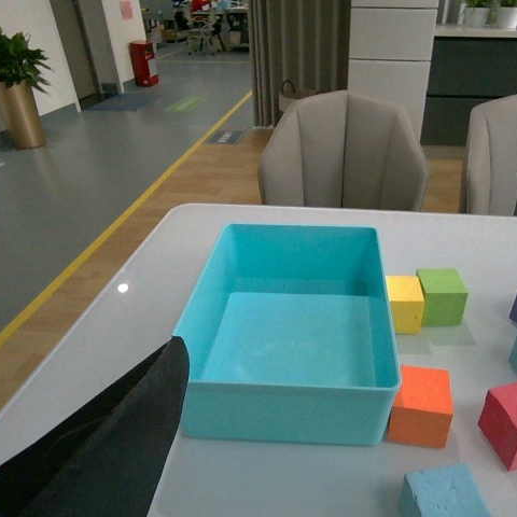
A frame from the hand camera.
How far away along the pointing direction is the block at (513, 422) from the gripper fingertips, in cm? Roughly 20.2 centimetres.
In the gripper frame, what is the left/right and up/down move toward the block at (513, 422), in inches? Shift 7.1 inches right and 10.5 inches down.
